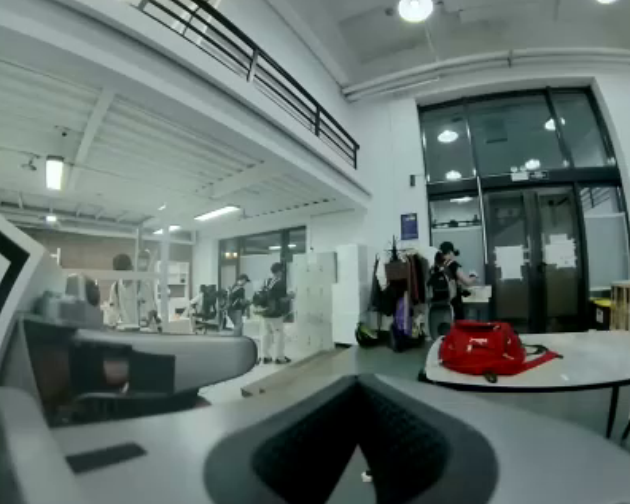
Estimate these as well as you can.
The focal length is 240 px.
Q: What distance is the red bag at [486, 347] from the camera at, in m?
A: 0.792 m.
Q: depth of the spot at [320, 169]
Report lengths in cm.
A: 301.2 cm.
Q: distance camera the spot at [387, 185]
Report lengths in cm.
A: 402.7 cm.
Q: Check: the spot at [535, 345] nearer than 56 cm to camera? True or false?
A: False.
